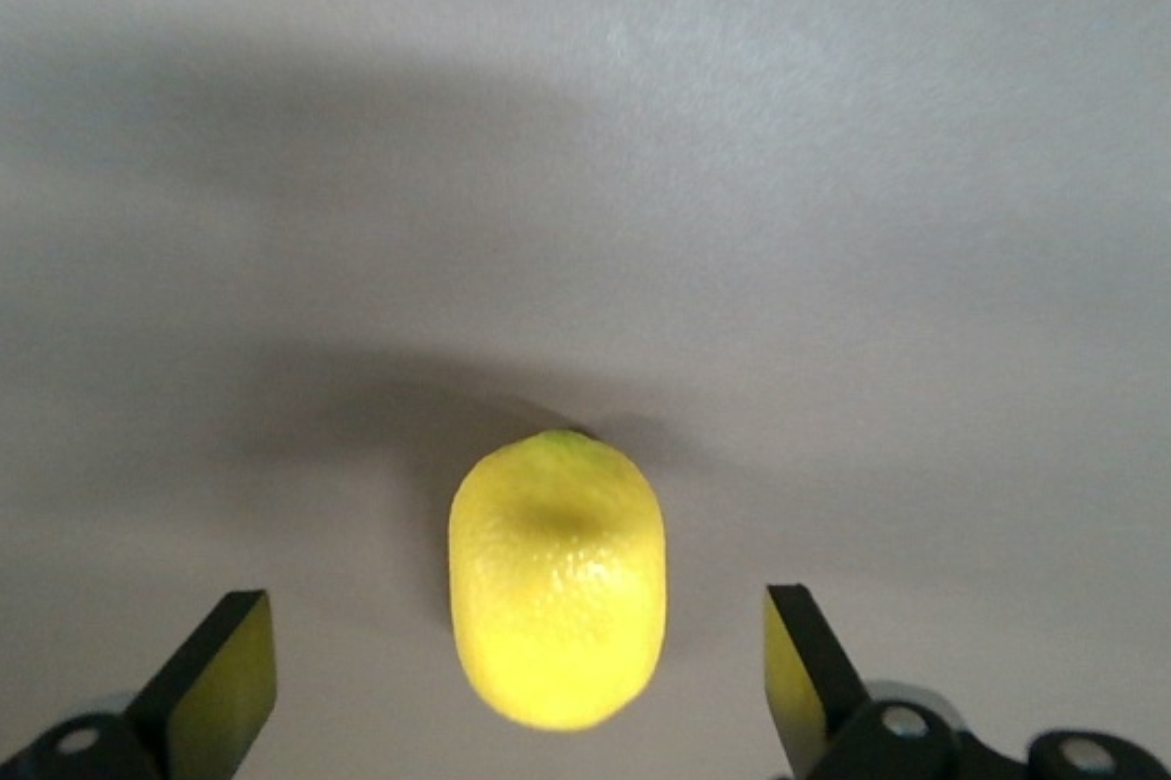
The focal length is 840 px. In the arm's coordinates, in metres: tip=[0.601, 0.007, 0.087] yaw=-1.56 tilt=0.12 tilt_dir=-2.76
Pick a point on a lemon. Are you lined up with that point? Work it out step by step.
Lemon: pixel (554, 580)
Spot straight below the gripper: (522, 498)
Offset right in the image ~ 0.008 m
Offset up in the image ~ -0.017 m
Image right, in the arm's axes = (cos(yaw), sin(yaw)) = (cos(-1.56), sin(-1.56)) = (0.011, -1.000)
Image up, in the arm's axes = (-sin(yaw), cos(yaw)) = (1.000, 0.011)
Move = offset right * image right + offset up * image up = 0.008 * (0.011, -1.000) + (-0.017) * (1.000, 0.011) = (-0.017, -0.008) m
Target = tip + move = (0.601, 0.007) + (-0.017, -0.008) = (0.584, -0.001) m
Length of the move = sqrt((-0.017)**2 + (-0.008)**2) = 0.019 m
Lined up (within 0.02 m)? 0.019 < 0.02, so yes
